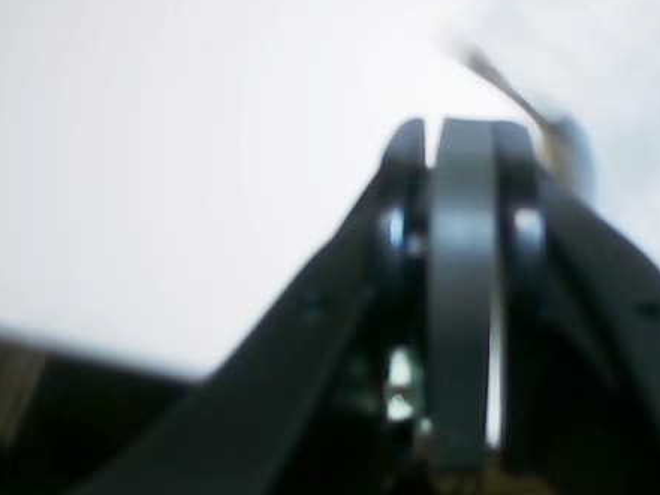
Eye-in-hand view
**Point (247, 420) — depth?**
roughly 0.073 m

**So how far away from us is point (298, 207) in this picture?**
roughly 0.227 m

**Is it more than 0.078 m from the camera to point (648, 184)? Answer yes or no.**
yes

